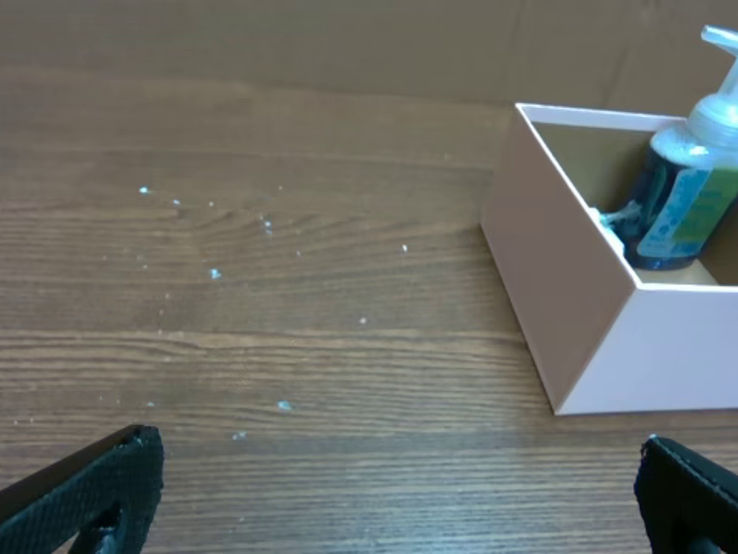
**closest to cam between point (371, 131) and point (637, 331)?**
point (637, 331)

**Checking: how far is point (609, 471) from point (637, 331)?**
81 millimetres

**i need the depth for point (418, 77)**
583 millimetres

**the camera and point (302, 331) less than 200 millimetres apart? Reply YES or NO.**
NO

**Point (371, 131) from point (378, 400), distance?**
324 millimetres

**Tell me the depth offset from point (378, 400) to point (409, 265).**
88 millimetres

**What's the distance from my viewpoint to point (609, 471)?**
255 millimetres

